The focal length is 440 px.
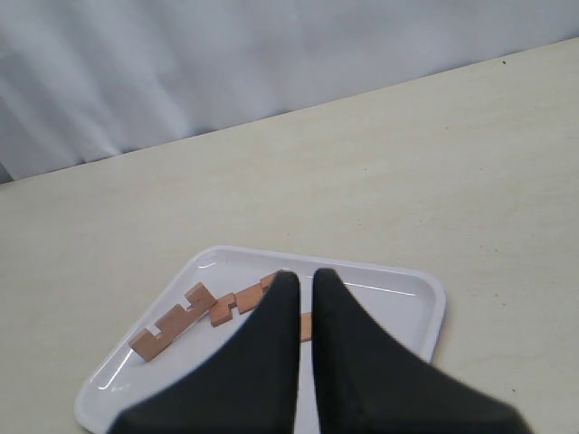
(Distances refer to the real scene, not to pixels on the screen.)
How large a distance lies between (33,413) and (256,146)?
1.332 feet

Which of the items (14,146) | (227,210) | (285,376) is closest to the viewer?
(285,376)

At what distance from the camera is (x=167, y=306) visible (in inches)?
16.44

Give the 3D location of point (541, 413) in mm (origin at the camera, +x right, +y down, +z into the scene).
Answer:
(142, 120, 252)

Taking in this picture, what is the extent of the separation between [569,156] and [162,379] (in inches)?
15.92

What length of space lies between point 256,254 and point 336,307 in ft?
1.113

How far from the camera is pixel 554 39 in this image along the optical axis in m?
0.591

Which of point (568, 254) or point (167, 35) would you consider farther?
point (167, 35)

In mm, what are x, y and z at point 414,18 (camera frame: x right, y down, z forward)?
(168, -240, 597)

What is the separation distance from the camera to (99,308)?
461 mm

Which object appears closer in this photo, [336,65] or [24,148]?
[336,65]

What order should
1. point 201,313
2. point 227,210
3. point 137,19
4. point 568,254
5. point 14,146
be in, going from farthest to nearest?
point 14,146 > point 137,19 > point 227,210 > point 201,313 > point 568,254

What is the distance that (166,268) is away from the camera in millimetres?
476

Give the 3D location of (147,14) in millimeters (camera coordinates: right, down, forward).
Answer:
(-201, -264, 640)

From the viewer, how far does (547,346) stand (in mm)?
283

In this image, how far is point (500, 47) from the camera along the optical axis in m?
0.604

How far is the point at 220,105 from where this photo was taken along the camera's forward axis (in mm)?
709

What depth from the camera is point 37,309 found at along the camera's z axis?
494 millimetres

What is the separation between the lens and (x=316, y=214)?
0.464m

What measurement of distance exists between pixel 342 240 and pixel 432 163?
0.450 feet

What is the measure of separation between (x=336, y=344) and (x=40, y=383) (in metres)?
0.414

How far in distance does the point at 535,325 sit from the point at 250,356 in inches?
11.30

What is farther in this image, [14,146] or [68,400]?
[14,146]
